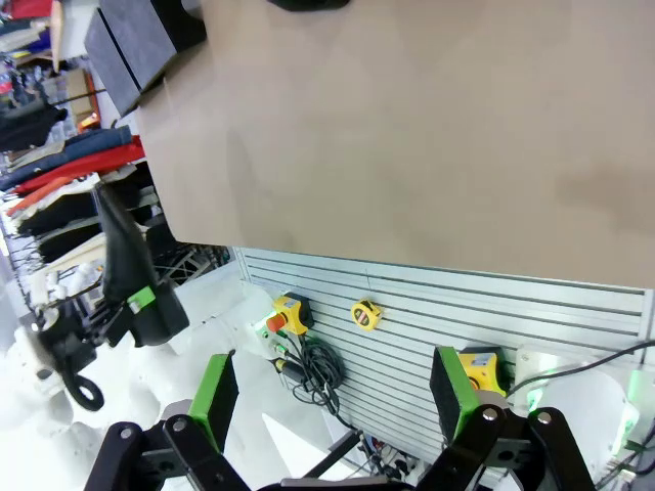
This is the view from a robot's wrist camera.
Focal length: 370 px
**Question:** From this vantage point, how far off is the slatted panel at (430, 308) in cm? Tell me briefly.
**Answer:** Close to 60.7 centimeters.

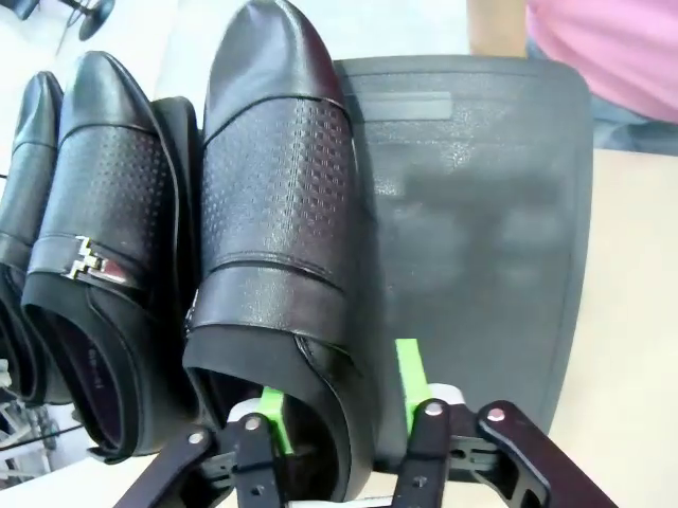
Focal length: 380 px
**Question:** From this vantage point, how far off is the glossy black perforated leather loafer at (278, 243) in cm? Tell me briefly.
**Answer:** Close to 14.2 centimeters.

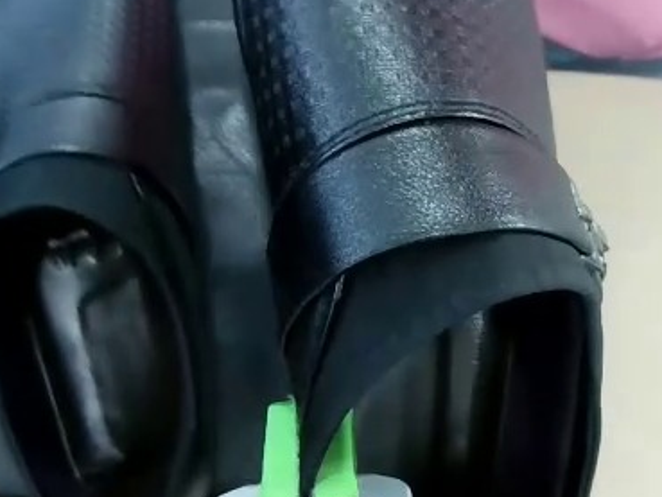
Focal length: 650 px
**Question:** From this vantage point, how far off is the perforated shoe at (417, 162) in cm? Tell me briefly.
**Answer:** Close to 10.7 centimeters.

